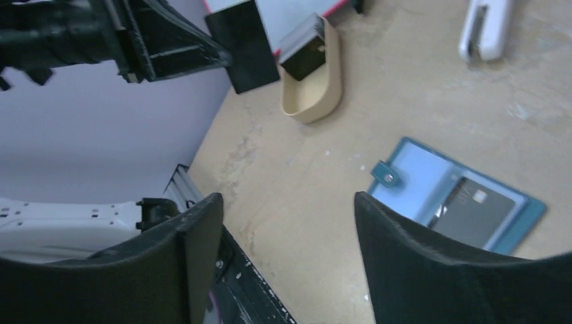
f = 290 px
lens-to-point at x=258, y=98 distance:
25.4 in
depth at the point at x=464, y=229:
11.3 in
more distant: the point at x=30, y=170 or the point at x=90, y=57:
the point at x=30, y=170
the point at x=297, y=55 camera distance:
19.8 in
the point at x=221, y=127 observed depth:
28.4 in
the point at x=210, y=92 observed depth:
30.6 in
